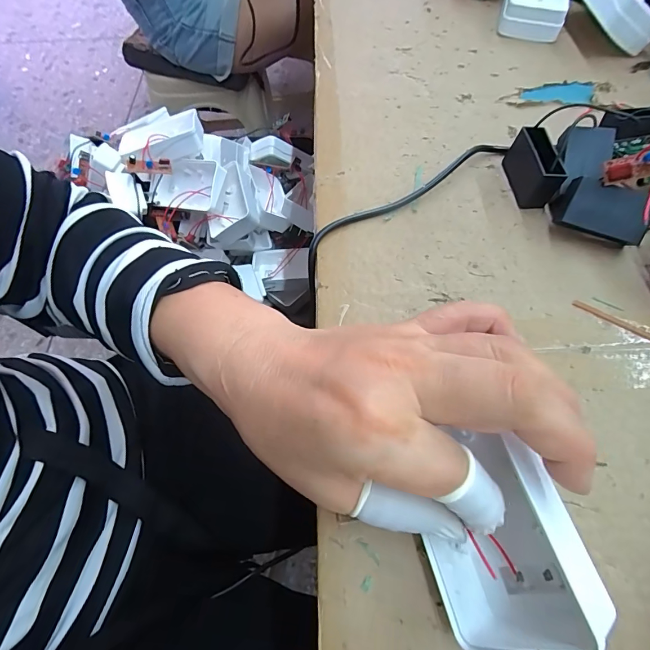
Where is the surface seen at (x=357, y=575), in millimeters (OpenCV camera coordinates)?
(15, 112, 171)

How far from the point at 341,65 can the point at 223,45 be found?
0.617m

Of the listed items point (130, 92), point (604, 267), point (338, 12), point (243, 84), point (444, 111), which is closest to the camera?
point (604, 267)

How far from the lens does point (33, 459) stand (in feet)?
0.839

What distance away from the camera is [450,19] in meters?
0.391

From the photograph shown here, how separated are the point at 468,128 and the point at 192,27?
2.531ft

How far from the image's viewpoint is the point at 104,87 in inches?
68.44

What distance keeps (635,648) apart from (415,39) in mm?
465

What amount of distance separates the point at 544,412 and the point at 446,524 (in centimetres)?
6.2

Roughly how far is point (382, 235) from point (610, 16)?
0.994 ft

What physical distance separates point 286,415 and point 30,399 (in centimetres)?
25.4

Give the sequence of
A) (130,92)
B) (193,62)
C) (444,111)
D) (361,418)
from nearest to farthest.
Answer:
(361,418) < (444,111) < (193,62) < (130,92)

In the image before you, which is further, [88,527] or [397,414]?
[88,527]

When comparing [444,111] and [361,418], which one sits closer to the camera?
[361,418]

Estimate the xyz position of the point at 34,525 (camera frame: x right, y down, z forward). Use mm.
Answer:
(-186, 128, 244)

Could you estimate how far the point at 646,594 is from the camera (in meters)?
0.165

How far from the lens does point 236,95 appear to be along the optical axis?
948 mm

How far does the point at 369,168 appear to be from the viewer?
0.288m

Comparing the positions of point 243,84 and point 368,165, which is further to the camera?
point 243,84

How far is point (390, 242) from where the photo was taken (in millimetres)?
253

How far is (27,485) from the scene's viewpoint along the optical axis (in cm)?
24.8

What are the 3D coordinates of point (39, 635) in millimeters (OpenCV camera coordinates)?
(-178, 193, 238)

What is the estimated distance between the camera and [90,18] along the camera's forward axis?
2.043 m
